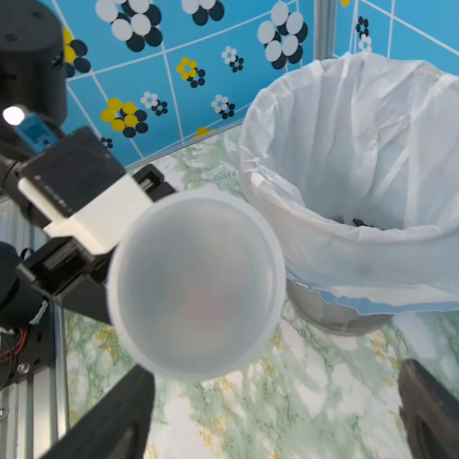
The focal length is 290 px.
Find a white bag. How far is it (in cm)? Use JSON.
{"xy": [374, 139], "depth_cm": 37.6}
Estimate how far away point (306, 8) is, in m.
0.679
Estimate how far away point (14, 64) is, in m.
0.153
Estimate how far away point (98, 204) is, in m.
0.125
